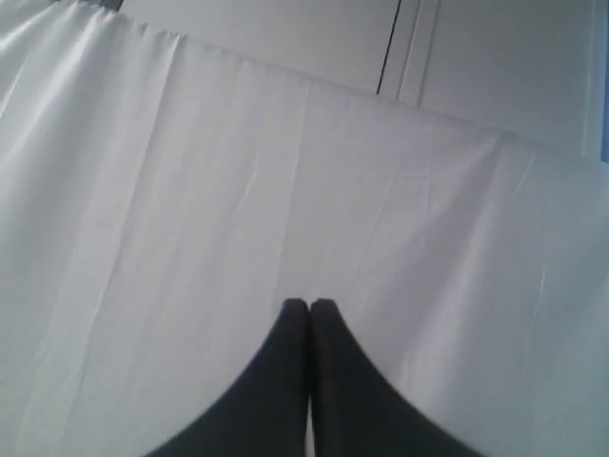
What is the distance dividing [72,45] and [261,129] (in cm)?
32.7

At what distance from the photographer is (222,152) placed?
691 millimetres

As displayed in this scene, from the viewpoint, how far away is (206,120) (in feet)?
2.314

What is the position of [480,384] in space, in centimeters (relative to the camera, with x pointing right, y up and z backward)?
(22.4, -22.4, -60.0)

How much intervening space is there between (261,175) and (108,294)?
0.265 metres

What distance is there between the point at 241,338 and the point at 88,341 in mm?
200

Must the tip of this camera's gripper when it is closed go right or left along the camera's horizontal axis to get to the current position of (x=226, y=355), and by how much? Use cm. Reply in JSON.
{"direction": "left", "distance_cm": 10.2}

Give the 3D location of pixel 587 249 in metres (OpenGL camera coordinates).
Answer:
(0.399, -0.059, -0.665)

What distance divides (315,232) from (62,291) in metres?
0.351

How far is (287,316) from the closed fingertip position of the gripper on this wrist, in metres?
0.018

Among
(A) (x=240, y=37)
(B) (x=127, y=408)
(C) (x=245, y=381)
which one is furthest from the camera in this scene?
(A) (x=240, y=37)

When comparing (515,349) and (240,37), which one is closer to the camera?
(515,349)

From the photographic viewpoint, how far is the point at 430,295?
2.089 feet

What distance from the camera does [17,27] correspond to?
28.43 inches

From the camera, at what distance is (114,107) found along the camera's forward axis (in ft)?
2.322

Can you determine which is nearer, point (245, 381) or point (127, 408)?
point (245, 381)

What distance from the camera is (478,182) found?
27.12 inches

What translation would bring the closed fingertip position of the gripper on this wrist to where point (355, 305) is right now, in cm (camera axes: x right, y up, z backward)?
(6.8, -9.9, -50.7)

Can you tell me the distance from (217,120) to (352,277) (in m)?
0.308

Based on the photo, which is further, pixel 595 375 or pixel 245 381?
pixel 595 375

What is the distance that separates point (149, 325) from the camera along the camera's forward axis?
2.062ft

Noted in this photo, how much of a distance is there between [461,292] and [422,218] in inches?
4.46

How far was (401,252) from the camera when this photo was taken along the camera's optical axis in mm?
649

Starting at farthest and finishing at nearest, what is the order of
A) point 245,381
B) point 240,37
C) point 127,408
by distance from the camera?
point 240,37 → point 127,408 → point 245,381

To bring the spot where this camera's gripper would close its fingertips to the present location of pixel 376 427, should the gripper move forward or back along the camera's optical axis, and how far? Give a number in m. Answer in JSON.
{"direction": "back", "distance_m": 0.054}

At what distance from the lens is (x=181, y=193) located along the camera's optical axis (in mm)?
673

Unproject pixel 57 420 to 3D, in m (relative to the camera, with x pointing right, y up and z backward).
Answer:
(-0.312, -0.269, -0.599)
